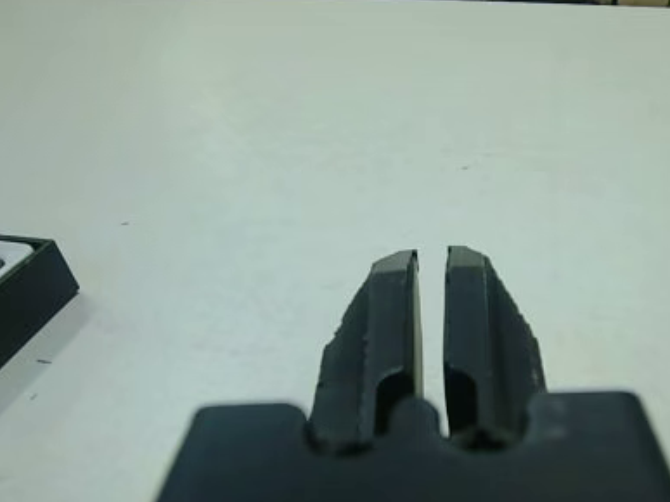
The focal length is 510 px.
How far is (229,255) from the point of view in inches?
8.09

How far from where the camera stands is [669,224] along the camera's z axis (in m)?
0.190

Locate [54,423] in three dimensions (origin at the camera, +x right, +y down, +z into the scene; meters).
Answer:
(-0.073, 0.046, 0.148)

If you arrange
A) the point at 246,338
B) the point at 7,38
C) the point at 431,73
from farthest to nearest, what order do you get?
the point at 7,38 → the point at 431,73 → the point at 246,338

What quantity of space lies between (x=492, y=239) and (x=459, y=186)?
47mm

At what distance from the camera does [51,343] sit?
0.175 meters

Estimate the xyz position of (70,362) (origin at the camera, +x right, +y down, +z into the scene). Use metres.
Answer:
(-0.077, 0.033, 0.167)

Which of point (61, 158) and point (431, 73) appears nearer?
point (61, 158)

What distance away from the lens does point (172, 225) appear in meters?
0.229

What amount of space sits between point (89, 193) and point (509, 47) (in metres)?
0.330

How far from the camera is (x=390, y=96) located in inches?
13.48

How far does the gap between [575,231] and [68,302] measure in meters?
0.186

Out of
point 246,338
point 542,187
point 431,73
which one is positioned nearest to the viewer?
point 246,338

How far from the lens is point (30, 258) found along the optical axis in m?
0.177

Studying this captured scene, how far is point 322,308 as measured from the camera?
0.173 metres

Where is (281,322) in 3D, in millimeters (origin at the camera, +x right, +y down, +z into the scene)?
(-17, 23, 170)

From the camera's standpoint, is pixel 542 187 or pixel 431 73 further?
pixel 431 73

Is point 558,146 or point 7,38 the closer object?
point 558,146

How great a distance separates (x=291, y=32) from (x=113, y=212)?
1.047 feet

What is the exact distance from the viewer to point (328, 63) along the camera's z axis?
415 millimetres

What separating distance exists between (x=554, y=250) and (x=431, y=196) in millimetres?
64

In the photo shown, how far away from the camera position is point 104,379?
0.159 m

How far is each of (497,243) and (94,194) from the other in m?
0.184
